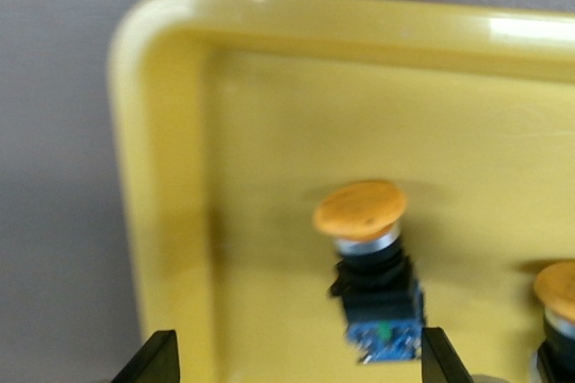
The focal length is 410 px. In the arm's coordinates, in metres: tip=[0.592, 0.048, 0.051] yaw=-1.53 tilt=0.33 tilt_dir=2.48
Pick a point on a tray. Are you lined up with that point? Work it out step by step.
Tray: at (514, 122)
Spot straight below the gripper: (328, 264)
Offset right in the picture ≈ 0.080 m
Offset up in the picture ≈ 0.078 m
Picture right, in the arm's axes = (cos(yaw), sin(yaw)) = (cos(-1.53), sin(-1.53)) = (0.041, -0.999)
Picture up, in the arm's axes = (-sin(yaw), cos(yaw)) = (0.999, 0.041)
Move = offset right × picture right + offset up × picture up = 0.080 × (0.041, -0.999) + 0.078 × (0.999, 0.041) = (0.081, -0.077) m
New position = tip + move = (0.592, 0.048) + (0.081, -0.077) = (0.673, -0.029) m
Distance to move = √(0.081² + (-0.077)²) = 0.112 m
Lined up (within 0.02 m)? 0.112 ≥ 0.02, so no
